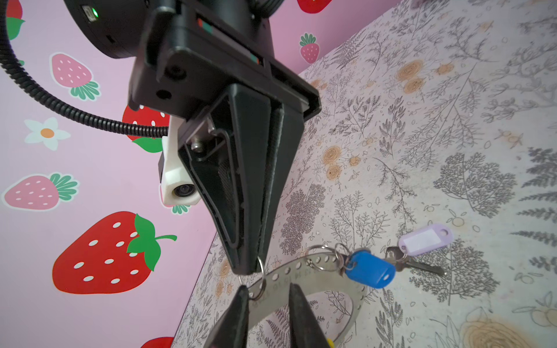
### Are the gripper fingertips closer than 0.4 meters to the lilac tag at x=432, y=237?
Yes

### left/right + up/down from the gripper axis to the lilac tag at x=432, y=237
Right by 0.172 meters, down by 0.051 meters

